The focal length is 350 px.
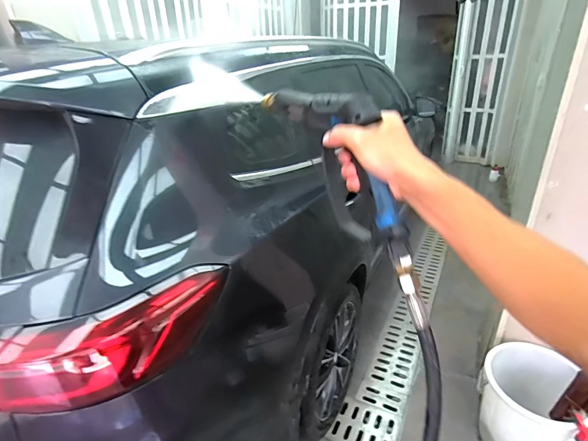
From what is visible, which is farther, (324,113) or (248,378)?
(248,378)

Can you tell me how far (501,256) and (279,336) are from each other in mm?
1874

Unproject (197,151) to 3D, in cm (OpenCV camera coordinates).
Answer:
(-40.5, -29.1, 148.8)

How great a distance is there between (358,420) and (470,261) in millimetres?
1689

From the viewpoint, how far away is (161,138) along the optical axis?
57.50 inches

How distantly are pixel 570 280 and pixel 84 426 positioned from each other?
91.7 cm

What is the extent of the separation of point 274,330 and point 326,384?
621 millimetres

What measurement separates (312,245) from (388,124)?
4.669 ft

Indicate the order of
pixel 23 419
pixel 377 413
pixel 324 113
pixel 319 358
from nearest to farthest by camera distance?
pixel 324 113 → pixel 23 419 → pixel 319 358 → pixel 377 413

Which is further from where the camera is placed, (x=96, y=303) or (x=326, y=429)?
(x=326, y=429)

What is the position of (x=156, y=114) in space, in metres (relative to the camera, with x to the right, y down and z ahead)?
(-0.330, -0.256, 0.856)

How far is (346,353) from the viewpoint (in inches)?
69.89

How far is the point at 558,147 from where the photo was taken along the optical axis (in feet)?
3.997

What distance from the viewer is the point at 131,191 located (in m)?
0.851

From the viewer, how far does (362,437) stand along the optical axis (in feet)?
5.437

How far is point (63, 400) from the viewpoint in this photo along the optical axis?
2.342 feet

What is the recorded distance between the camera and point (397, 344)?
2.172m

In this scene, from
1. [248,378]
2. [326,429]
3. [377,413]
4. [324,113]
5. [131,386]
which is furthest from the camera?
[248,378]

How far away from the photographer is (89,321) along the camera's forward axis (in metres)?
0.775

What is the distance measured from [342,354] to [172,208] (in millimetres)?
1074

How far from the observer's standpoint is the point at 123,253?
86.5 centimetres

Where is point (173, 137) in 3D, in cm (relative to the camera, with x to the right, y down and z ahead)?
(-49.2, -34.1, 145.9)
